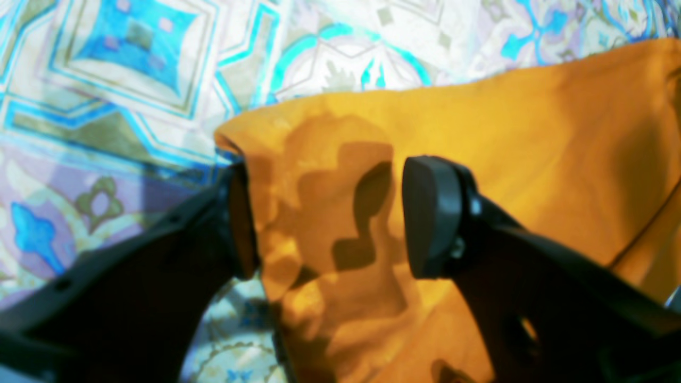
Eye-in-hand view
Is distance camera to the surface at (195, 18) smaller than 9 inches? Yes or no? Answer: yes
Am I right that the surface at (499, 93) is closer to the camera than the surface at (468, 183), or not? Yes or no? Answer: no
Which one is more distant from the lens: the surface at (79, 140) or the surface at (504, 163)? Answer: That's the surface at (504, 163).
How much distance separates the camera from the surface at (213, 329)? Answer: Estimated at 5.1 inches.
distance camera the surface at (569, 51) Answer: Somewhere near 8.7 inches.
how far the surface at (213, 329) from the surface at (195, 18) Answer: The distance is about 5.6 inches.
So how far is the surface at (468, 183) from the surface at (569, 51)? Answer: About 8.7 inches.
